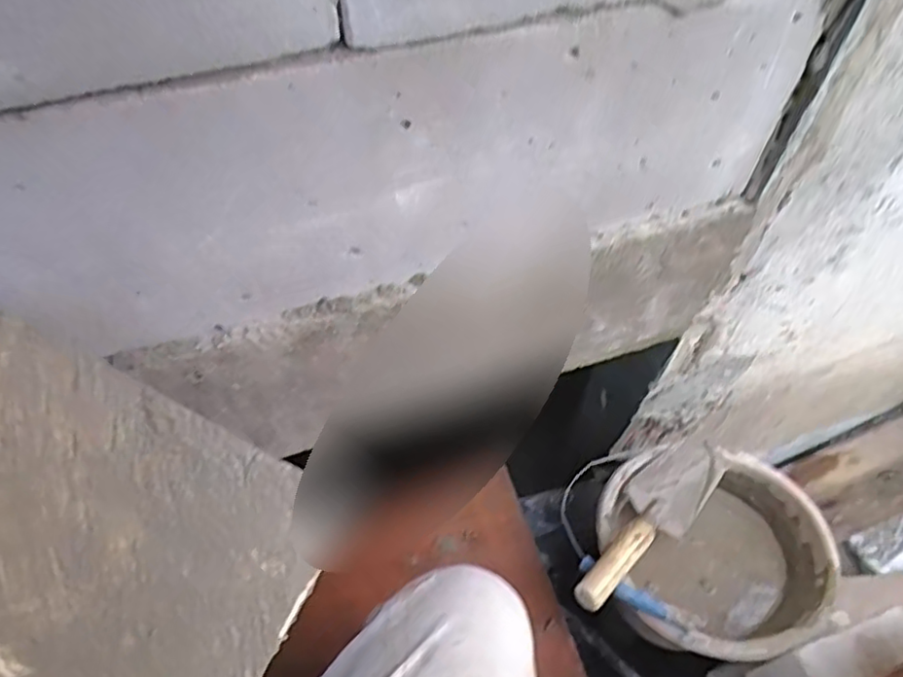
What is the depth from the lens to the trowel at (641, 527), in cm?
80.1
